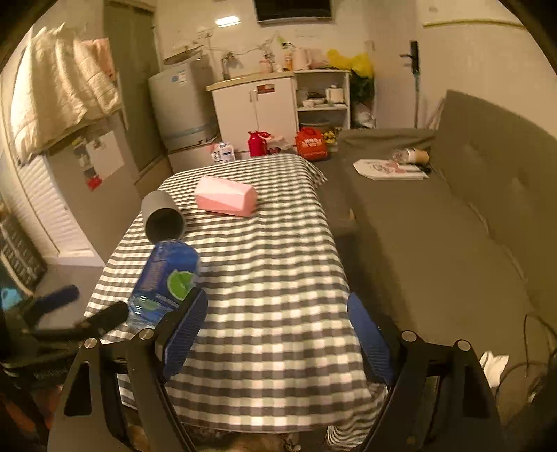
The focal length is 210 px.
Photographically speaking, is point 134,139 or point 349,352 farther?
point 134,139

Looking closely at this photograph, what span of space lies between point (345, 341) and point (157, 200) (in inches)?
13.42

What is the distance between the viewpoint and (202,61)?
4.797 feet

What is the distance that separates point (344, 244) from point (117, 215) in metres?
1.437

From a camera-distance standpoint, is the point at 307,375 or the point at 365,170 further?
the point at 365,170

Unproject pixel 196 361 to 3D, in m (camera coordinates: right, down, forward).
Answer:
(-0.084, 0.132, 0.180)

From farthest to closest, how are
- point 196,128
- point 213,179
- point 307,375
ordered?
point 196,128 > point 213,179 > point 307,375

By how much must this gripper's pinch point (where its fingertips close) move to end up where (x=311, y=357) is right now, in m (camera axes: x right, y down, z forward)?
(0.029, 0.079, 0.045)

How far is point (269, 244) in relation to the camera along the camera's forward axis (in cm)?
29.8

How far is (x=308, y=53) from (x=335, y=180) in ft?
4.038

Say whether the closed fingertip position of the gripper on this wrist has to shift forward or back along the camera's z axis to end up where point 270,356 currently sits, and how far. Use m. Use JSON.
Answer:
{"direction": "forward", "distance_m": 0.052}

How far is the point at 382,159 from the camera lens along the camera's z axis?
3.104 feet

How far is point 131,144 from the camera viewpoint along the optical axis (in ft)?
4.348

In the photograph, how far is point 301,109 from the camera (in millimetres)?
1673

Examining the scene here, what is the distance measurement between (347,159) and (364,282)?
58.7 cm

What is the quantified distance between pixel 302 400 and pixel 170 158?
7.092ft

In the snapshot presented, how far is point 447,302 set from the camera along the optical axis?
1.208 ft

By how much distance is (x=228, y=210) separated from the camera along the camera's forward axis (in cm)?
35.3

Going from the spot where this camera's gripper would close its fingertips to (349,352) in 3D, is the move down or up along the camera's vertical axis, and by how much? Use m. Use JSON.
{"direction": "down", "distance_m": 0.075}

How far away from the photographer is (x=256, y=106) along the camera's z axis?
1.618m

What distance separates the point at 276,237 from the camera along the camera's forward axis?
12.17 inches

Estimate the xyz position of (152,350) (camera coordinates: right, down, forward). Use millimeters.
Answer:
(-49, 46, 64)

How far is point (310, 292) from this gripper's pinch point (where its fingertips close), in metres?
0.111

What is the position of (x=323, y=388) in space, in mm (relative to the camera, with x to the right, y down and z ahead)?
(39, 136, 149)

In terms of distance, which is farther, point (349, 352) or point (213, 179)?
point (213, 179)

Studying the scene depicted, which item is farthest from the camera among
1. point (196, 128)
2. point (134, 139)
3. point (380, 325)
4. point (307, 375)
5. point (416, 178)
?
point (196, 128)

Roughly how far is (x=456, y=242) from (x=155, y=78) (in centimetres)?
226.7
